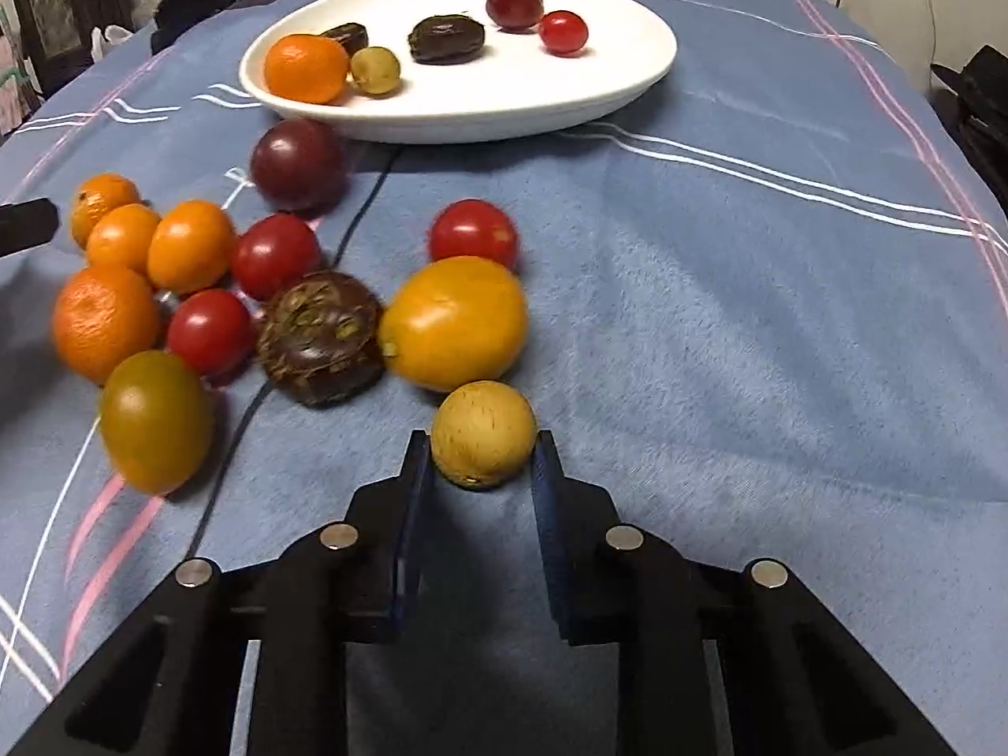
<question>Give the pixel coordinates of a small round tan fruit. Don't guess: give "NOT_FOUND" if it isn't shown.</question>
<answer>(482,433)</answer>
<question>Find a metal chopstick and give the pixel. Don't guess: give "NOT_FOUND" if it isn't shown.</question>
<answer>NOT_FOUND</answer>
